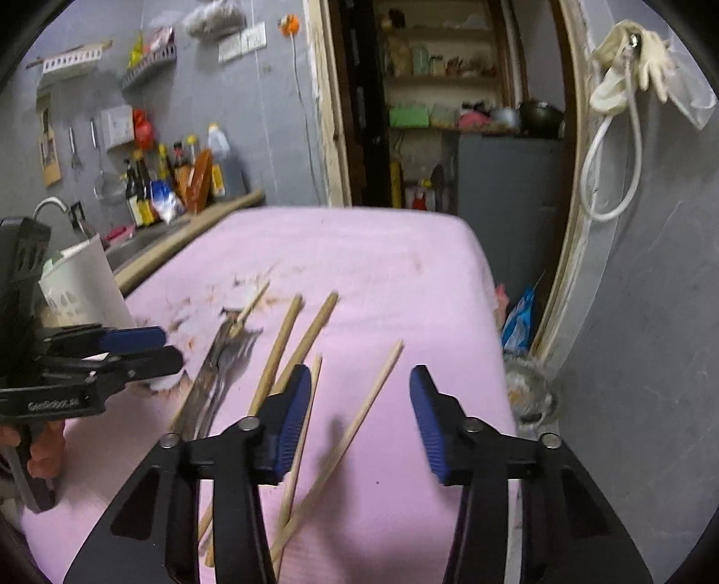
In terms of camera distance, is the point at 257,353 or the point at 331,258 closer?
the point at 257,353

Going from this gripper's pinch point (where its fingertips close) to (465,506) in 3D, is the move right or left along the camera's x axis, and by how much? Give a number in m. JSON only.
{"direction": "right", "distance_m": 0.024}

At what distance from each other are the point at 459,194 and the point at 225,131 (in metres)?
0.865

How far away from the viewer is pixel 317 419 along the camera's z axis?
156 mm

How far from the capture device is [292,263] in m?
0.330

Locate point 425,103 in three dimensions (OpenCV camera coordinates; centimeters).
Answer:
(47.2, -135.2, 150.8)

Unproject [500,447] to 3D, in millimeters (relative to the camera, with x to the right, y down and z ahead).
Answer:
(41, 42, 63)

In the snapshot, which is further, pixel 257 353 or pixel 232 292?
pixel 232 292

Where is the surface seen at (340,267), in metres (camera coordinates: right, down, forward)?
(-0.018, -0.038, 0.314)

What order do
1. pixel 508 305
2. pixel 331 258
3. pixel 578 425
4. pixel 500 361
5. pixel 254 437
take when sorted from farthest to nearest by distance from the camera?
pixel 508 305 > pixel 578 425 > pixel 331 258 > pixel 500 361 > pixel 254 437

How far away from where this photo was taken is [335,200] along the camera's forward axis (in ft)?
2.484

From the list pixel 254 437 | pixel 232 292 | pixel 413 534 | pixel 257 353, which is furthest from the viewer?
pixel 232 292

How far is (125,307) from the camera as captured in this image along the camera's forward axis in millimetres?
205

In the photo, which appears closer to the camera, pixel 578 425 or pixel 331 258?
pixel 331 258

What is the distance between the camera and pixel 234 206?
664mm

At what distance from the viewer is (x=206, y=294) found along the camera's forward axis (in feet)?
0.969

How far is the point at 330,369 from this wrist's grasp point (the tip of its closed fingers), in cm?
6.3

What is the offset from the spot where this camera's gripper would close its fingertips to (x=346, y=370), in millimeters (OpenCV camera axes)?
(-8, 12, 55)

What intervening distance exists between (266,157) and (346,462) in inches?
31.98

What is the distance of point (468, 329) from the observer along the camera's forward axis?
200mm

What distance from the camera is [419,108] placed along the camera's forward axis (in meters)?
1.423

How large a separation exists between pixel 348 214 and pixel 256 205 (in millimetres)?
455

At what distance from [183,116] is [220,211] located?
0.471 metres

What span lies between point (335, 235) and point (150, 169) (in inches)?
31.35

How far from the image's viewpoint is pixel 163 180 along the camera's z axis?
2.274ft

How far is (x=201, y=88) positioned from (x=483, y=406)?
3.433ft

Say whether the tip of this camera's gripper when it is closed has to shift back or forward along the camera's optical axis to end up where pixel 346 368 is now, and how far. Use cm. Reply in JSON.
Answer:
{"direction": "forward", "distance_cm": 5.8}
